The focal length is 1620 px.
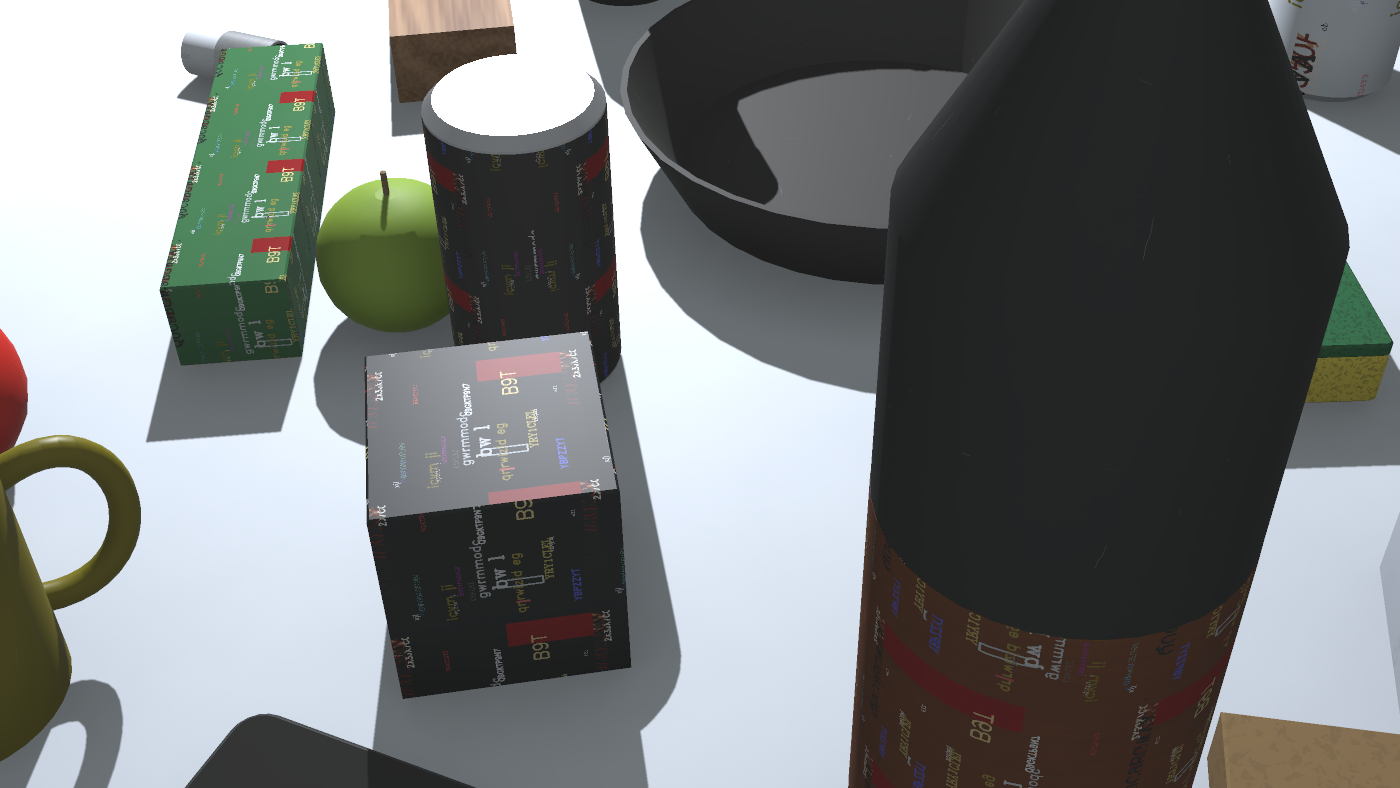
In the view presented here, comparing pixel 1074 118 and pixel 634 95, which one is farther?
pixel 634 95

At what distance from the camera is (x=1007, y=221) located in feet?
0.96

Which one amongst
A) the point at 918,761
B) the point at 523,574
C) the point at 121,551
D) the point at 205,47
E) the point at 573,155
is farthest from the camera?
the point at 205,47

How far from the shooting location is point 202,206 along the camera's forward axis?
2.216 ft

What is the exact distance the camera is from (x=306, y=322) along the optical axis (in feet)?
2.22

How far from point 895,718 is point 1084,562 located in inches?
3.23

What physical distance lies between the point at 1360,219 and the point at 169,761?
54.4cm

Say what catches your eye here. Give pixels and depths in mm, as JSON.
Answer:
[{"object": "box", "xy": [495, 514], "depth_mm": 478}]

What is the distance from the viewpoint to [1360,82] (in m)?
0.79

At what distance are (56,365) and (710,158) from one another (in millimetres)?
303

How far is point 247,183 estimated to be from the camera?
2.258 feet

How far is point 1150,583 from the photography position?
32.6 cm

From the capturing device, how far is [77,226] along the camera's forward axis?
2.413 feet

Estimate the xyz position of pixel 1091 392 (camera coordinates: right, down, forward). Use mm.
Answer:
(71, 0, 295)

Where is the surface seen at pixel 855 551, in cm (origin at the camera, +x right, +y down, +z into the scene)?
(5.5, 5.5, 57.2)

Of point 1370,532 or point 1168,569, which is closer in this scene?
point 1168,569

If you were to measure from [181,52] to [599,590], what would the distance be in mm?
457

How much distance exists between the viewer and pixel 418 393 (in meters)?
0.52
